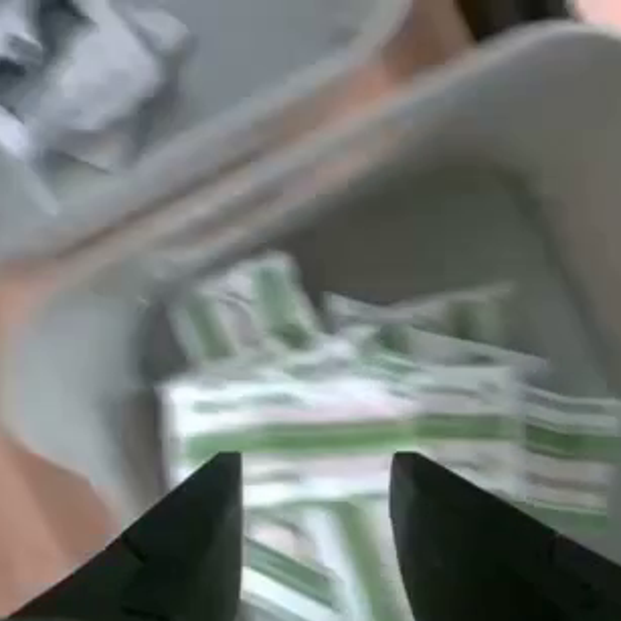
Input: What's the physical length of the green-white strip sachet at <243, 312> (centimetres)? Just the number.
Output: 3.5
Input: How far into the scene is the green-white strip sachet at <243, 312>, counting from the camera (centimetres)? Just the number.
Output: 16.9
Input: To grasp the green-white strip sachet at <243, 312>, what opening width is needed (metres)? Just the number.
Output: 0.022
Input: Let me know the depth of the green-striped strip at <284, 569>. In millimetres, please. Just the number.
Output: 162
